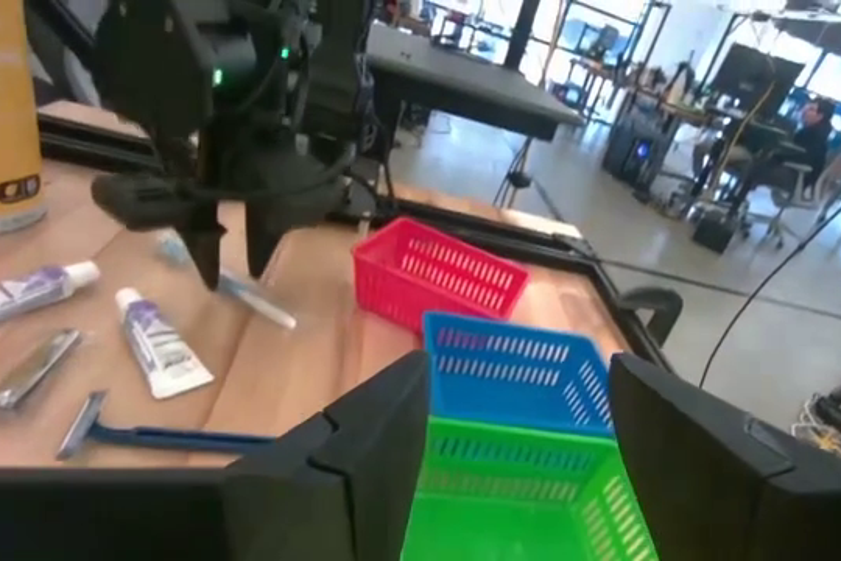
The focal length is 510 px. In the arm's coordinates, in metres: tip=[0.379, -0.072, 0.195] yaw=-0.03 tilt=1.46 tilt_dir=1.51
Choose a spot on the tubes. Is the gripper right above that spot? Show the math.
Tubes: pixel (153, 343)
Where the gripper would land: below the picture
Gap right in the picture ≈ -0.187 m
Gap up in the picture ≈ 0.194 m
Picture right, in the arm's axes = (cos(yaw), sin(yaw)) = (cos(-0.03), sin(-0.03)) = (1.000, -0.030)
Picture up, in the arm's axes = (-sin(yaw), cos(yaw)) = (0.030, 1.000)
Move = gap right × picture right + gap up × picture up = -0.187 × (1.000, -0.030) + 0.194 × (0.030, 1.000) = (-0.181, 0.200) m
New position = tip + move = (0.379, -0.072) + (-0.181, 0.200) = (0.198, 0.128) m
Length of the move = √((-0.181)² + 0.200²) = 0.270 m
Lined up (within 0.02 m)? 0.270 ≥ 0.02, so no
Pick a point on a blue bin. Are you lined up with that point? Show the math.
Blue bin: pixel (511, 374)
Where the gripper would land: below the picture
Gap right in the picture ≈ 0.076 m
Gap up in the picture ≈ 0.267 m
Picture right, in the arm's axes = (cos(yaw), sin(yaw)) = (cos(-0.03), sin(-0.03)) = (1.000, -0.030)
Picture up, in the arm's axes = (-sin(yaw), cos(yaw)) = (0.030, 1.000)
Move = gap right × picture right + gap up × picture up = 0.076 × (1.000, -0.030) + 0.267 × (0.030, 1.000) = (0.084, 0.265) m
New position = tip + move = (0.379, -0.072) + (0.084, 0.265) = (0.463, 0.193) m
Length of the move = √(0.084² + 0.265²) = 0.278 m
Lined up (within 0.02 m)? 0.278 ≥ 0.02, so no
